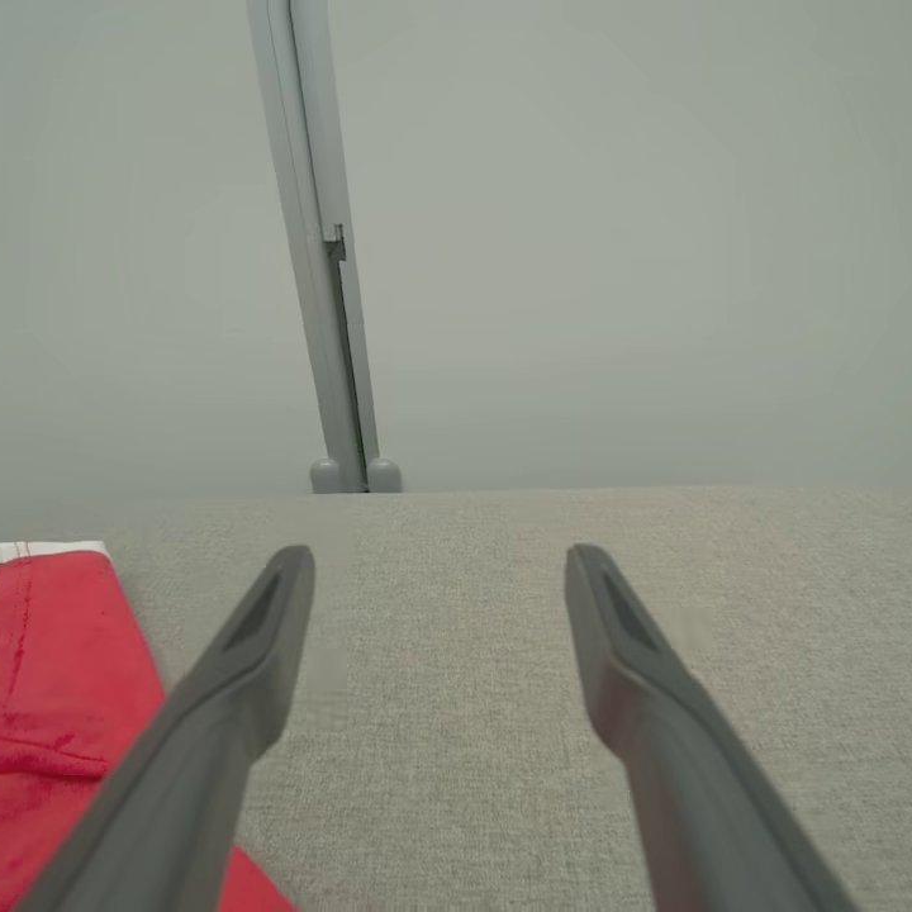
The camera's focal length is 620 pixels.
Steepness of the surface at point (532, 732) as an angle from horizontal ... 0 deg
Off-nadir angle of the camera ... 65 deg
